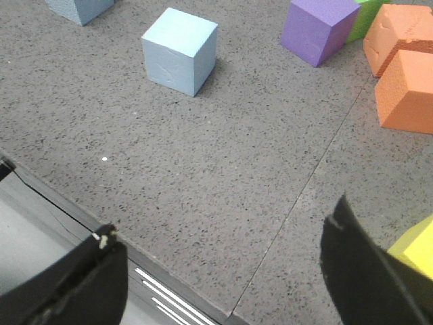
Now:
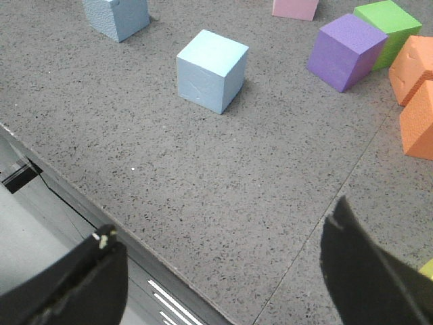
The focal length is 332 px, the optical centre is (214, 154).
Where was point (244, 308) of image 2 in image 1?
[226, 291]
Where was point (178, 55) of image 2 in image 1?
[144, 37]
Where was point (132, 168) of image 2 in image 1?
[104, 159]
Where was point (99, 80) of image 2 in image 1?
[64, 67]
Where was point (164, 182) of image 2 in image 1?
[138, 170]
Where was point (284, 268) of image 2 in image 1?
[264, 248]
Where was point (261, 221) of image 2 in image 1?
[239, 203]
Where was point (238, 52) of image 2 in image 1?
[207, 30]
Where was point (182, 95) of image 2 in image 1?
[152, 79]
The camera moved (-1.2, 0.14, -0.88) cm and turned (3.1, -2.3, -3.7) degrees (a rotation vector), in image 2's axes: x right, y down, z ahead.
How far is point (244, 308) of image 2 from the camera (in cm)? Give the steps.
Match in image 1: (226, 291)
Lens distortion: small
Corrected for the turn = (226, 291) rotated by (-3.1, 2.3, 3.7) degrees = (230, 314)
Shift in x = 230 - 244 = -14 px
Pixels from centre = 230 - 214 = 16 px
Depth = (focal length * move right - pixels from centre * move ahead) / shift = (332 * (-1.2) - 16 * (-0.88)) / (-14) = (-398.4 - (-14.08)) / (-14) = -384.32 / (-14) = 27.5 cm
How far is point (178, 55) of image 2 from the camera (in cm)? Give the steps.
Match in image 1: (144, 37)
Lens distortion: small
Corrected for the turn = (144, 37) rotated by (-3.1, 2.3, 3.7) degrees = (166, 54)
Shift in x = 166 - 178 = -12 px
Pixels from centre = 166 - 214 = -48 px
Depth = (focal length * move right - pixels from centre * move ahead) / shift = (332 * (-1.2) - (-48) * (-0.88)) / (-12) = (-398.4 - 42.24) / (-12) = -440.64 / (-12) = 36.7 cm
